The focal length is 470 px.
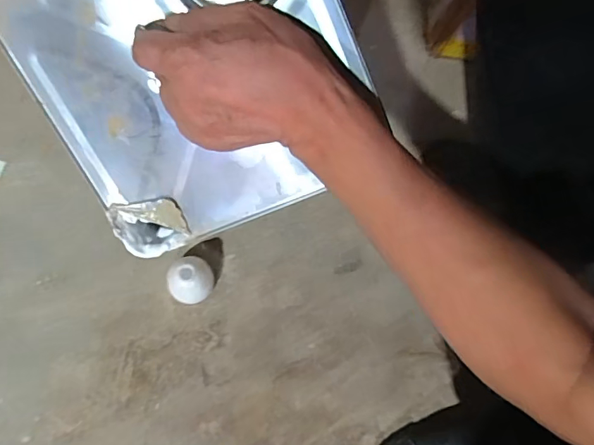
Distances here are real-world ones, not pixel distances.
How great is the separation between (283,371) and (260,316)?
0.263ft

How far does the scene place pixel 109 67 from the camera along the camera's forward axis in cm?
33.5

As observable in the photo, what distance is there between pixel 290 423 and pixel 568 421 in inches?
16.74

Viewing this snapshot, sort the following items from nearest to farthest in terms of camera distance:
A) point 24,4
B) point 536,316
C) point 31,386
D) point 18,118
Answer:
point 536,316 → point 24,4 → point 31,386 → point 18,118

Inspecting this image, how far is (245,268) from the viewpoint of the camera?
2.288 ft

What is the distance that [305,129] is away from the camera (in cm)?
29.1

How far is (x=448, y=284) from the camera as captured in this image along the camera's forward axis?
29.3 cm

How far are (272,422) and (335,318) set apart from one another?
6.43 inches

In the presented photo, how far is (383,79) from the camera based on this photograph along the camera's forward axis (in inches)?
32.63

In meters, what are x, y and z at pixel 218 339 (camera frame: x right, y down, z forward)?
(-0.111, 0.162, 0.664)

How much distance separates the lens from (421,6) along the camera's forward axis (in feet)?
2.969

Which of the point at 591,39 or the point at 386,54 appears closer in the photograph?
the point at 591,39

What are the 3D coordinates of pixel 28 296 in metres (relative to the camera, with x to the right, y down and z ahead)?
(-0.384, 0.106, 0.648)

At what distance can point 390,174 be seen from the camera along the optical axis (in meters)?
0.287

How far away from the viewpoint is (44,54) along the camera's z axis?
333 mm

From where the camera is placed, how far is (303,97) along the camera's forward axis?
278 millimetres

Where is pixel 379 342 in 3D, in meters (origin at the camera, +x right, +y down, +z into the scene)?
(0.115, 0.169, 0.700)

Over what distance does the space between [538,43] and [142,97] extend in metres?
0.364

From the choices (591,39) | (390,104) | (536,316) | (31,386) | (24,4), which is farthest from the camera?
(390,104)

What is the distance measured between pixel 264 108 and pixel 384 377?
50.9 cm

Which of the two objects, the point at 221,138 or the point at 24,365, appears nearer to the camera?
the point at 221,138

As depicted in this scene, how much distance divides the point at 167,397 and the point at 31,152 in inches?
16.35
